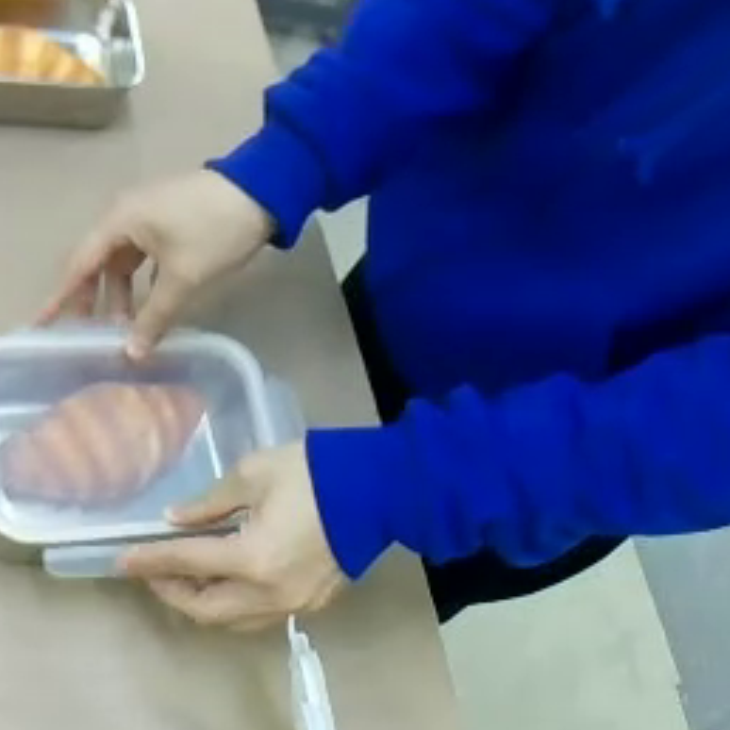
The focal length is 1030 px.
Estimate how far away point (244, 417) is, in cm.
65.2
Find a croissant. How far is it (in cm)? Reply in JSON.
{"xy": [114, 434], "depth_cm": 61.4}
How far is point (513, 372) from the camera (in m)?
0.69
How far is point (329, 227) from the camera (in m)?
2.15
